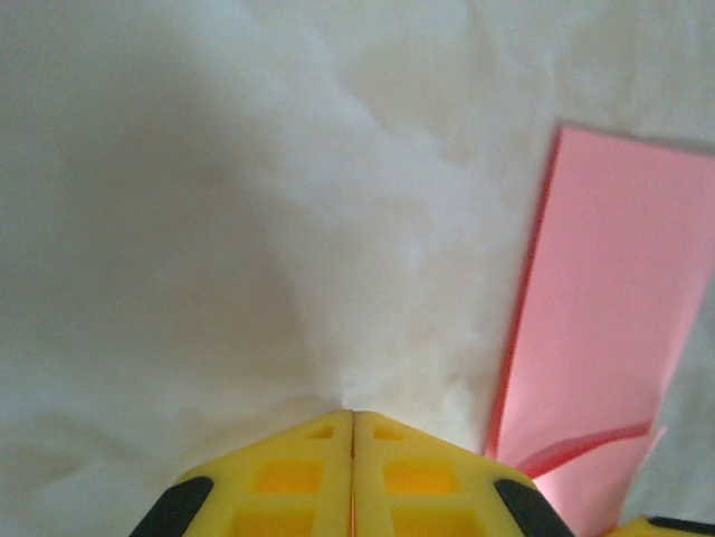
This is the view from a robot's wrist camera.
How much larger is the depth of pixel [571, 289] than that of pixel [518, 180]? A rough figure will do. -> 2 centimeters.
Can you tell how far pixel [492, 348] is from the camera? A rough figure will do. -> 11 centimeters.
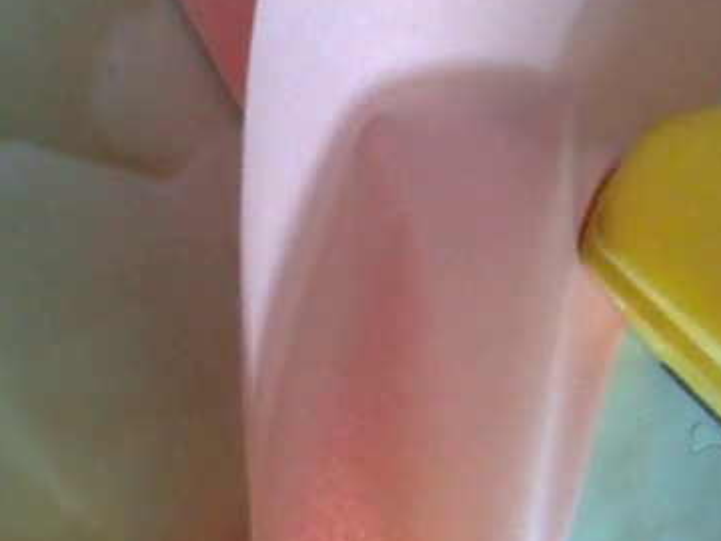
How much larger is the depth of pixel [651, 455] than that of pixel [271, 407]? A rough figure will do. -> 7 centimeters.
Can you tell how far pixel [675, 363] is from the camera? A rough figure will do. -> 13 centimeters.
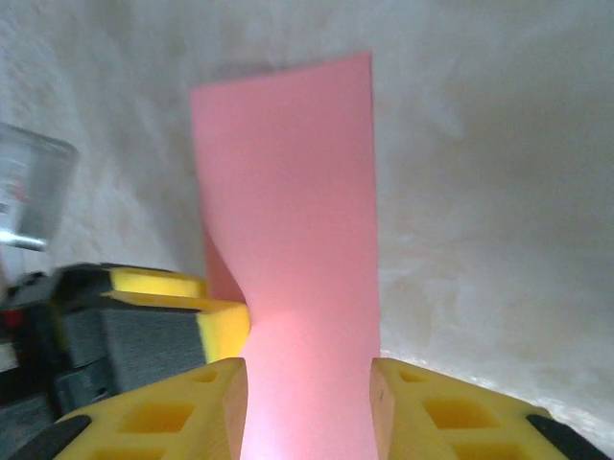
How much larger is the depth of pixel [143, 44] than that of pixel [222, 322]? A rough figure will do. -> 7 centimeters.
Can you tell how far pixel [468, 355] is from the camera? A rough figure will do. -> 13 centimeters.
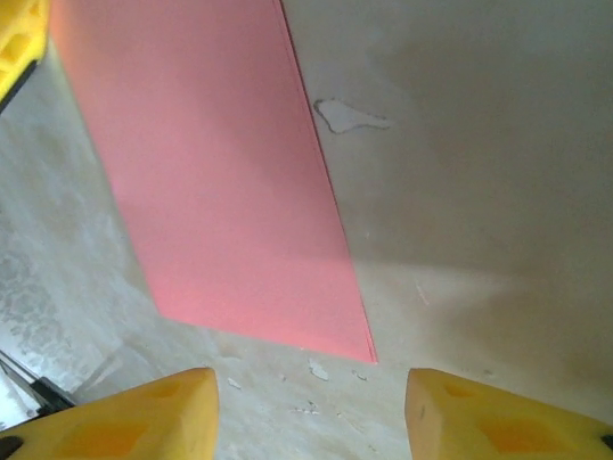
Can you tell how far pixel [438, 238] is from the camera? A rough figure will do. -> 9 centimeters.
